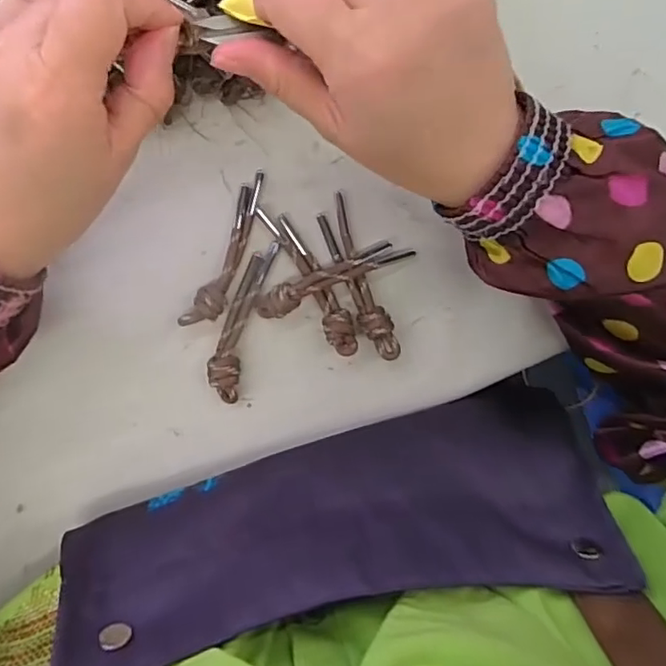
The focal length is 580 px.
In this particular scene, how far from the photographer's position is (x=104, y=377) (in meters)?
0.315

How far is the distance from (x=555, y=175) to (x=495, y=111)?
3.7 cm

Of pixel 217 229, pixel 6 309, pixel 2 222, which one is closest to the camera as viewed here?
pixel 2 222

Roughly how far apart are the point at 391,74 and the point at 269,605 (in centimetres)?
20.0

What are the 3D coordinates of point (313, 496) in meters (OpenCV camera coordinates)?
(-0.009, 0.073, 0.279)

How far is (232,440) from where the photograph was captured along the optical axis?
0.318m

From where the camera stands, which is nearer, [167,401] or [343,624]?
[343,624]

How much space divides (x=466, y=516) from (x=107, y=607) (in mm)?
156

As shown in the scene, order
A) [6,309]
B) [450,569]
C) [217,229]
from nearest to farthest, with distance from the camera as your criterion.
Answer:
[6,309]
[450,569]
[217,229]

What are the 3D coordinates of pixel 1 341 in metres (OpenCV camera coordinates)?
(-0.140, 0.002, 0.244)

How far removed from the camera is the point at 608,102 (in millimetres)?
315

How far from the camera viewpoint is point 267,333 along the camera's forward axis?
1.035 ft

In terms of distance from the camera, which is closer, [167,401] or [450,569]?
[450,569]

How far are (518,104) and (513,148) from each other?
19 mm

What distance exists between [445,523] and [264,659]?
0.298 ft

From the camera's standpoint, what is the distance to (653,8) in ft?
1.032

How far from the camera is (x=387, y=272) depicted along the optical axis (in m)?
0.318

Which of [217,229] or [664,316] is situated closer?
[664,316]

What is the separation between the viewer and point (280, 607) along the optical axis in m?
0.235

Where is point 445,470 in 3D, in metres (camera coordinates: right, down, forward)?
(0.054, 0.065, 0.296)

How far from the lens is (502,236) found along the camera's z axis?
0.244 metres

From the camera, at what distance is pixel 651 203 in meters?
0.232

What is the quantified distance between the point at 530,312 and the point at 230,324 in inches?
6.40
